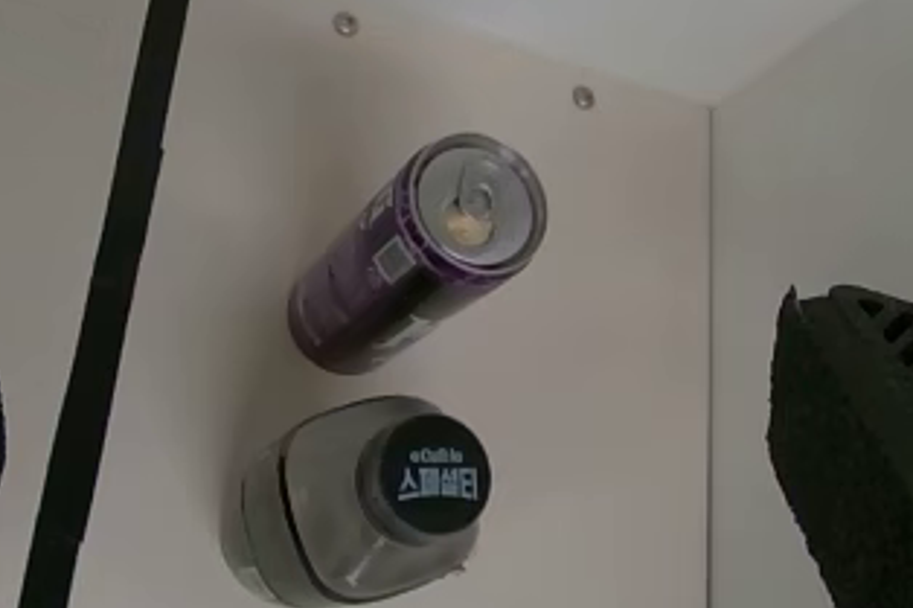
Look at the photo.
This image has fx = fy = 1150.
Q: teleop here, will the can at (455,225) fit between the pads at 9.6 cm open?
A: Yes
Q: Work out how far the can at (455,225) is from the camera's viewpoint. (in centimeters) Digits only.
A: 40.3
